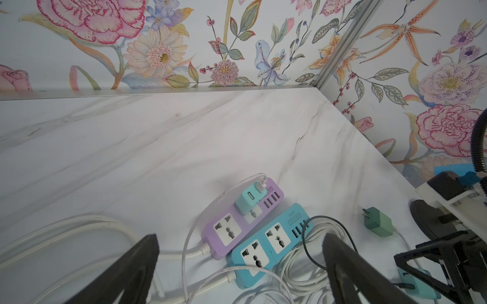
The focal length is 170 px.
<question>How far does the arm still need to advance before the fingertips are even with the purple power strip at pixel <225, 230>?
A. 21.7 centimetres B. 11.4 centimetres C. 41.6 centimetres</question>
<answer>B. 11.4 centimetres</answer>
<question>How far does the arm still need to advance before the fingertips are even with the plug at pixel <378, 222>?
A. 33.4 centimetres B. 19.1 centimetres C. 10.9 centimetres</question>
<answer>B. 19.1 centimetres</answer>
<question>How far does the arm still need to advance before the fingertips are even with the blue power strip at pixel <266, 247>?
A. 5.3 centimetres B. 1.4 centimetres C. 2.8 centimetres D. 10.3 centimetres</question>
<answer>D. 10.3 centimetres</answer>
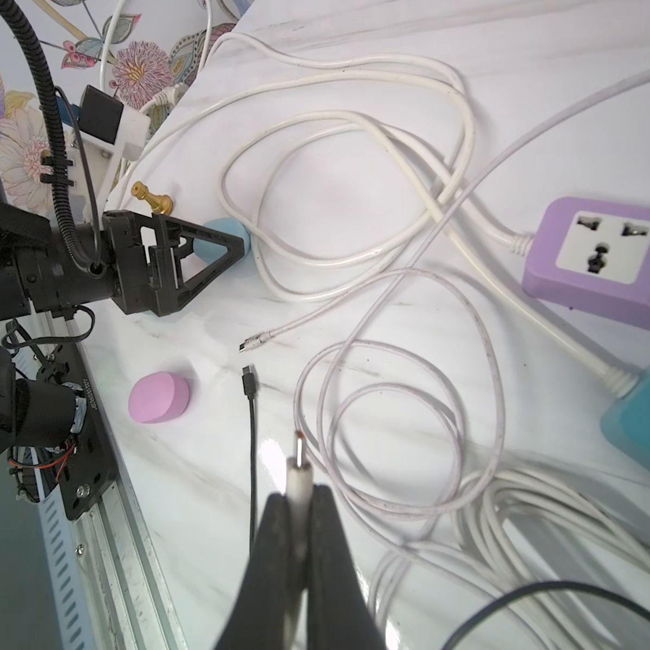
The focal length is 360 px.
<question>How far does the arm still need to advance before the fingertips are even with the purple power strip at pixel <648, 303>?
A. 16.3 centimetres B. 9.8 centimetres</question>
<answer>B. 9.8 centimetres</answer>
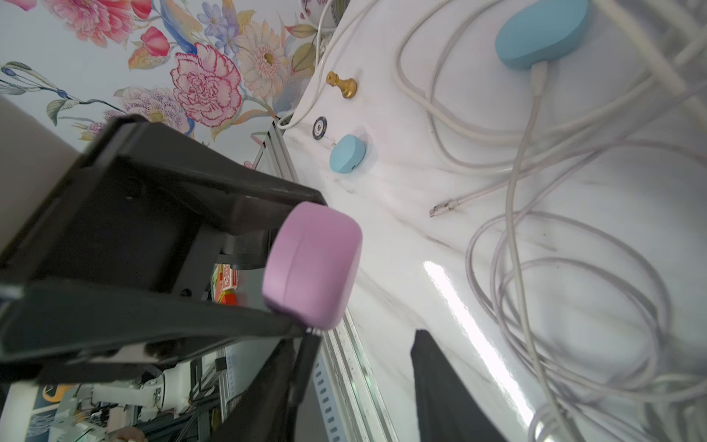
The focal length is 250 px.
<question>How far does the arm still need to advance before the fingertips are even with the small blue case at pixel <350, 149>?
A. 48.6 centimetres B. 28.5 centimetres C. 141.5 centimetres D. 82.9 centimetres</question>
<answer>B. 28.5 centimetres</answer>
